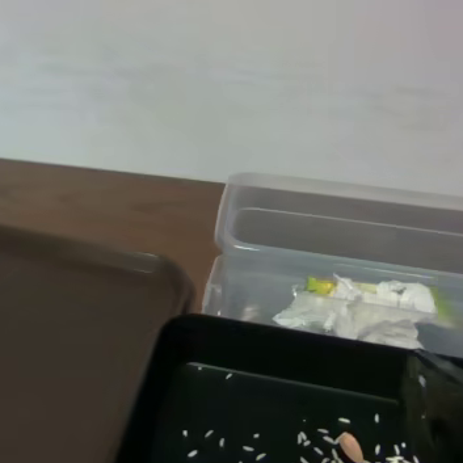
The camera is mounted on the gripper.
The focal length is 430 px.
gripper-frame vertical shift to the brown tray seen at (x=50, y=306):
Down by 13.7 centimeters.
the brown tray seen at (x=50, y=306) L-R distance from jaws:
Left by 11.5 centimeters.
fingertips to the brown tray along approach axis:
23.4 centimeters.
